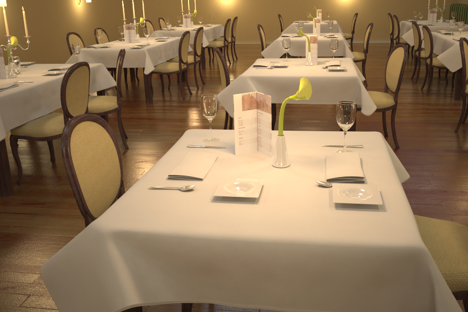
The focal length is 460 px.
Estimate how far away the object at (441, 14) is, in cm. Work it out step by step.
Endpoints: (437, 5), (436, 22)
Physical span ≈ 34.6 cm
Span in pixels = sqrt((437 - 436)^2 + (22 - 5)^2) = 17 px
Depth = focal length * physical span / span in pixels = 460 * 34.6 / 17 = 936.2 cm
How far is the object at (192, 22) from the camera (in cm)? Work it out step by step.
Endpoints: (195, 9), (191, 27)
Physical span ≈ 37.5 cm
Span in pixels = sqrt((195 - 191)^2 + (27 - 9)^2) = 18 px
Depth = focal length * physical span / span in pixels = 460 * 37.5 / 18 = 958.3 cm
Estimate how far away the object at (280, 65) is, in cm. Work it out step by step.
Endpoints: (271, 65), (288, 65)
Physical span ≈ 16.1 cm
Span in pixels = 288 - 271 = 17 px
Depth = focal length * physical span / span in pixels = 460 * 16.1 / 17 = 435.6 cm
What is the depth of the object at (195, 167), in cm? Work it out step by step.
Endpoints: (168, 177), (217, 156)
Physical span ≈ 22.1 cm
Span in pixels = sqrt((217 - 168)^2 + (177 - 156)^2) = 53 px
Depth = focal length * physical span / span in pixels = 460 * 22.1 / 53 = 191.8 cm
